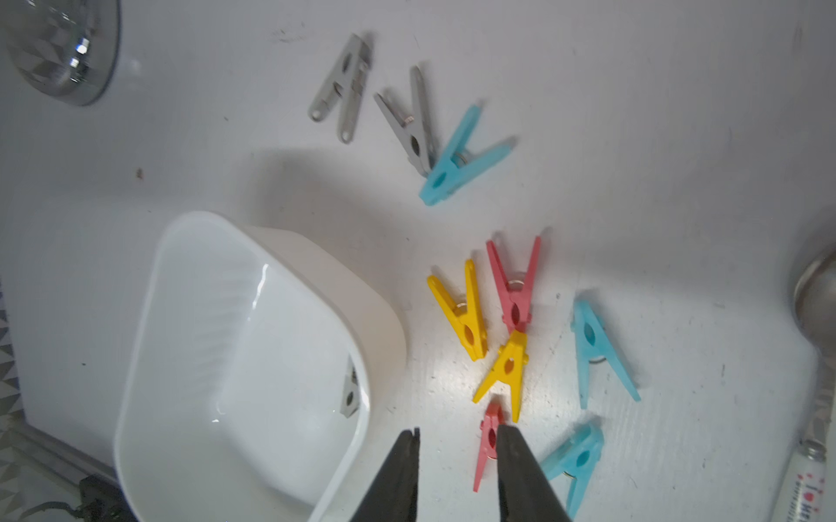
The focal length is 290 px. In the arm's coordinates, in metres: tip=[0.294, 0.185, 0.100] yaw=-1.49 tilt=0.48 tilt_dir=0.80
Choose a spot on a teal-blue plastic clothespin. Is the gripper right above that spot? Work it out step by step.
Teal-blue plastic clothespin: at (576, 457)
Where the gripper would land: (485, 347)
Error right in the image ≈ 0.051 m
Error up in the image ≈ -0.055 m
Image right, in the arm's axes = (cos(yaw), sin(yaw)) = (cos(-1.49), sin(-1.49)) = (0.081, -0.997)
Image up, in the arm's axes = (-sin(yaw), cos(yaw)) = (0.997, 0.081)
Move = error right · image right + error up · image up = 0.051 · (0.081, -0.997) + (-0.055) · (0.997, 0.081) = (-0.051, -0.055) m
New position = tip + move = (0.294, 0.185) + (-0.051, -0.055) = (0.243, 0.130) m
Distance to move = √((-0.051)² + (-0.055)²) = 0.075 m
Lined up (within 0.02 m)? 0.075 ≥ 0.02, so no
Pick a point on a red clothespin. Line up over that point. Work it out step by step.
Red clothespin: at (494, 408)
Where the gripper would land: (485, 347)
Error right in the image ≈ 0.006 m
Error up in the image ≈ -0.037 m
Image right, in the arm's axes = (cos(yaw), sin(yaw)) = (cos(-1.49), sin(-1.49)) = (0.081, -0.997)
Image up, in the arm's axes = (-sin(yaw), cos(yaw)) = (0.997, 0.081)
Move = error right · image right + error up · image up = 0.006 · (0.081, -0.997) + (-0.037) · (0.997, 0.081) = (-0.036, -0.009) m
New position = tip + move = (0.294, 0.185) + (-0.036, -0.009) = (0.258, 0.176) m
Distance to move = √((-0.036)² + (-0.009)²) = 0.037 m
Lined up to begin with (within 0.02 m)? 0.037 ≥ 0.02, so no
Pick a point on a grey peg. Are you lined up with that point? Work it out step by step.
Grey peg: at (344, 84)
Where the gripper would land: (485, 347)
Error right in the image ≈ -0.094 m
Error up in the image ≈ 0.150 m
Image right, in the arm's axes = (cos(yaw), sin(yaw)) = (cos(-1.49), sin(-1.49)) = (0.081, -0.997)
Image up, in the arm's axes = (-sin(yaw), cos(yaw)) = (0.997, 0.081)
Move = error right · image right + error up · image up = -0.094 · (0.081, -0.997) + 0.150 · (0.997, 0.081) = (0.142, 0.106) m
New position = tip + move = (0.294, 0.185) + (0.142, 0.106) = (0.436, 0.291) m
Distance to move = √(0.142² + 0.106²) = 0.177 m
Lined up (within 0.02 m)? 0.177 ≥ 0.02, so no
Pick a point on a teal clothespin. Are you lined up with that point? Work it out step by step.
Teal clothespin: at (593, 346)
Where the gripper would land: (485, 347)
Error right in the image ≈ 0.057 m
Error up in the image ≈ 0.005 m
Image right, in the arm's axes = (cos(yaw), sin(yaw)) = (cos(-1.49), sin(-1.49)) = (0.081, -0.997)
Image up, in the arm's axes = (-sin(yaw), cos(yaw)) = (0.997, 0.081)
Move = error right · image right + error up · image up = 0.057 · (0.081, -0.997) + 0.005 · (0.997, 0.081) = (0.010, -0.056) m
New position = tip + move = (0.294, 0.185) + (0.010, -0.056) = (0.304, 0.129) m
Distance to move = √(0.010² + (-0.056)²) = 0.057 m
Lined up (within 0.02 m)? 0.057 ≥ 0.02, so no
